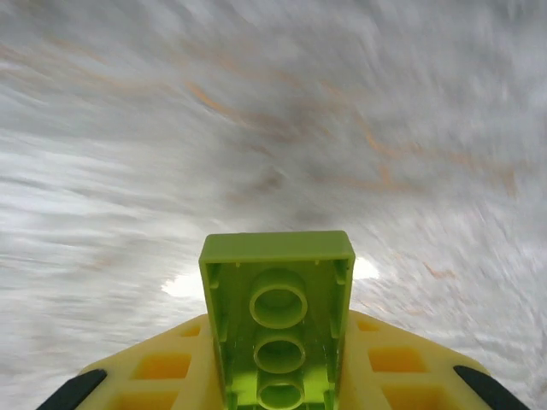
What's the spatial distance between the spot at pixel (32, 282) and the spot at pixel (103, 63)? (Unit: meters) 0.105
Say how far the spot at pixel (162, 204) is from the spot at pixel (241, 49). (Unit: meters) 0.071
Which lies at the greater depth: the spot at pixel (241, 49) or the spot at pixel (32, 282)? spot at pixel (32, 282)
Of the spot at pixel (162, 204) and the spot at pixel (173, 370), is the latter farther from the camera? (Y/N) N
